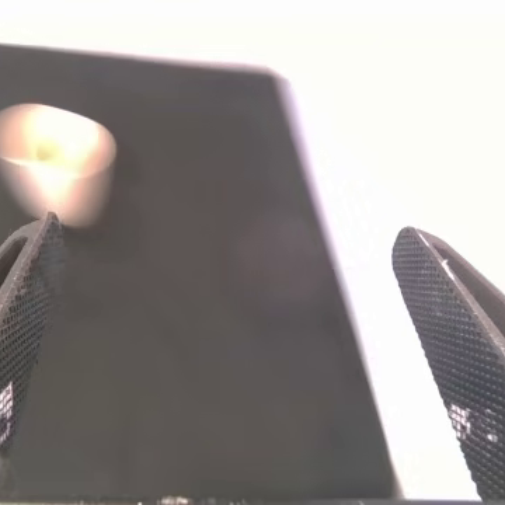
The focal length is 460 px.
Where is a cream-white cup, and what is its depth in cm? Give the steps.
Location: (51, 146)
Opposite edges: (33, 215), (60, 110)
Size in the image = sqrt((60 - 33)**2 + (215 - 110)**2) = 108 px
Real size ~ 10.8 cm
Distance from the camera = focal length * real size / size in the image = 460 * 10.8 / 108 = 46.0 cm
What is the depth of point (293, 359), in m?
0.45
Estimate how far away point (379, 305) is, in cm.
49.9
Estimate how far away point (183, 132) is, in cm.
60.1
